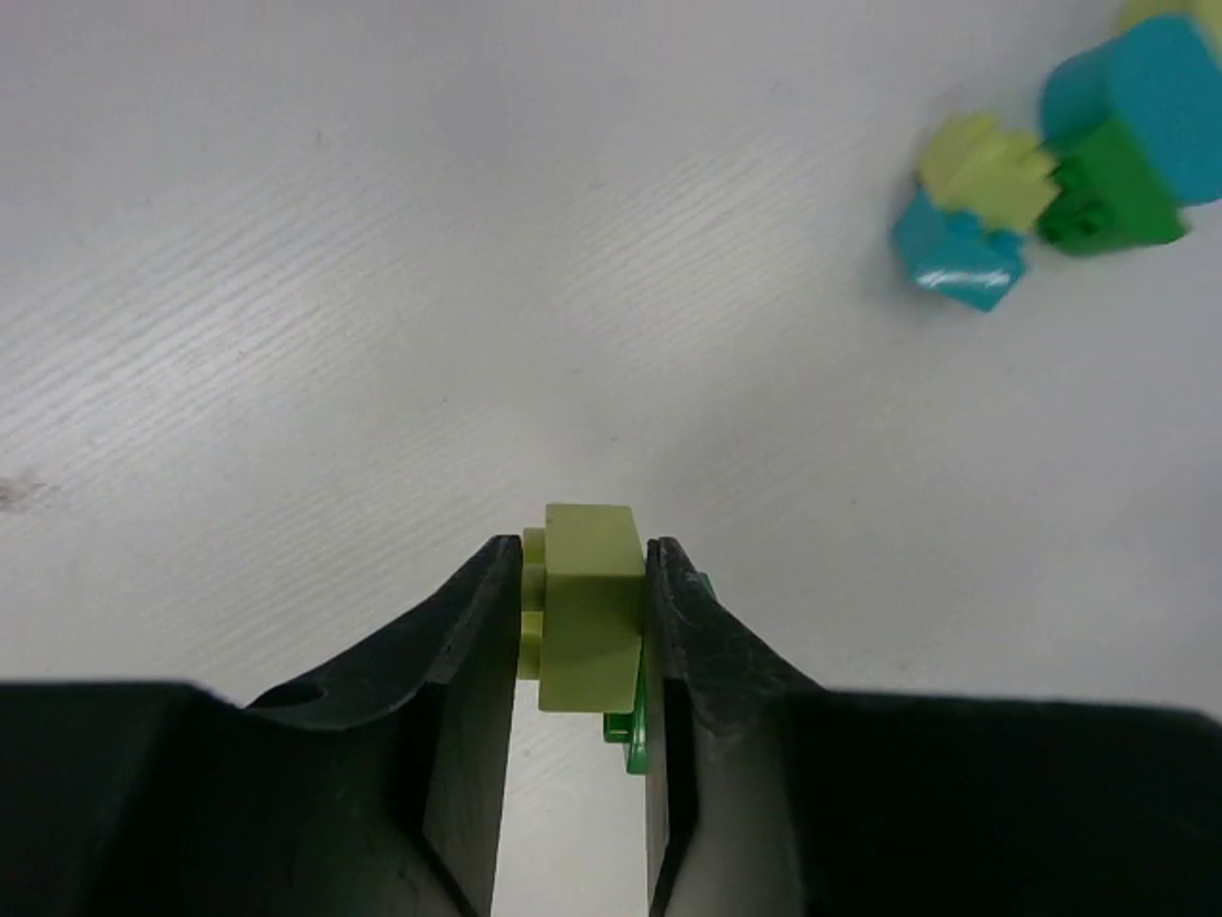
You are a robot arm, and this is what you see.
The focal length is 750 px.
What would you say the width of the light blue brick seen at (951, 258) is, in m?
0.025 m.

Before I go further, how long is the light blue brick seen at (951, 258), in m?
0.040 m.

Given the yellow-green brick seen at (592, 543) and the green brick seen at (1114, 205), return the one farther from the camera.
The green brick.

